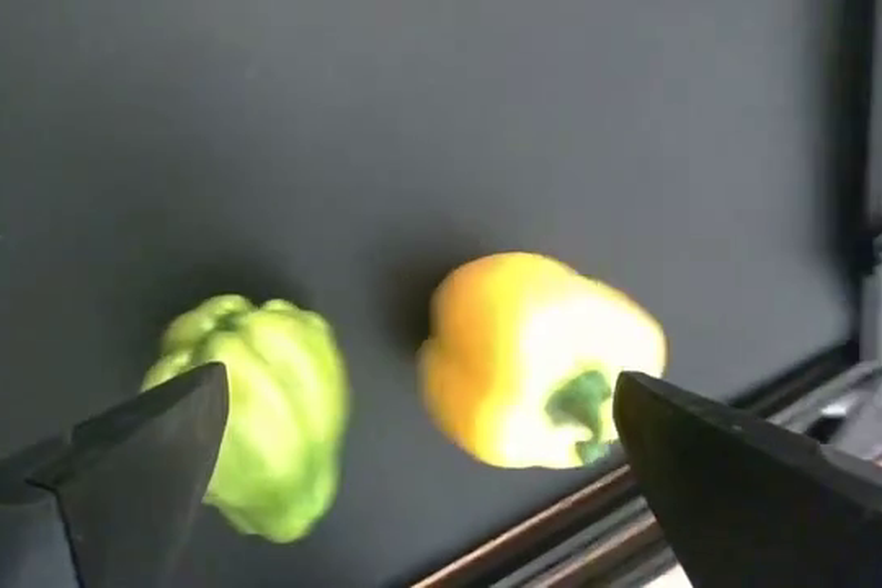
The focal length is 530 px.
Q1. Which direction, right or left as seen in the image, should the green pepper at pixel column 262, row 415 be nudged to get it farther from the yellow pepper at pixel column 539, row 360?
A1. left

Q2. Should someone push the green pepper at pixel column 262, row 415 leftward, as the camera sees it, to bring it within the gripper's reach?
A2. no

